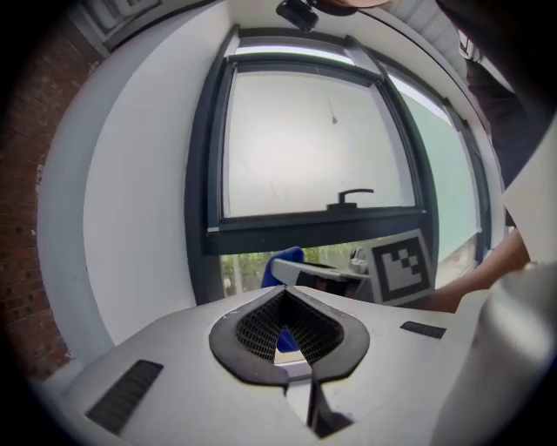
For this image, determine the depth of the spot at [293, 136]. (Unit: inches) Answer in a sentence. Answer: The depth of the spot at [293, 136] is 17.8 in.
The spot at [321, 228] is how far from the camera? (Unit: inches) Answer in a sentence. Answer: The camera is separated from the spot at [321, 228] by 14.8 in.
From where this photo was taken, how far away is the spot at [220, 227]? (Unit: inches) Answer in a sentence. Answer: From the look of it, the spot at [220, 227] is 13.2 in from the camera.
